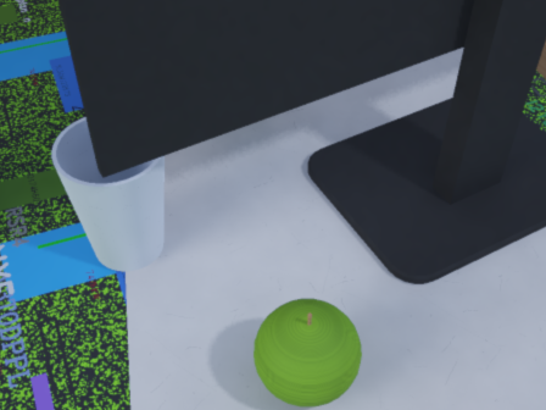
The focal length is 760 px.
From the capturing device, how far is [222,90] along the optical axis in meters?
0.464

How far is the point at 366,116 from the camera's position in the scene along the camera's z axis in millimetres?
736

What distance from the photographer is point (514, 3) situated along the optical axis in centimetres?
50.9

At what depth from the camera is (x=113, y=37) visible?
15.82 inches

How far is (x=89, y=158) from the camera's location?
0.585 metres

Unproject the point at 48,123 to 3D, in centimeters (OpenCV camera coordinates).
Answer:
(-21.5, -7.7, 73.0)

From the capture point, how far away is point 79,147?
57.3cm

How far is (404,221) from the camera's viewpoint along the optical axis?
62.8 centimetres

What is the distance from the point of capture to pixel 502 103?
0.580m

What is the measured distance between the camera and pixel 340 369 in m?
0.482

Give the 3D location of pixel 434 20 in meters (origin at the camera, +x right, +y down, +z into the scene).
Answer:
(0.110, -0.125, 0.520)

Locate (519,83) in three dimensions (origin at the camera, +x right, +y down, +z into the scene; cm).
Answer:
(18.6, -9.1, 57.4)
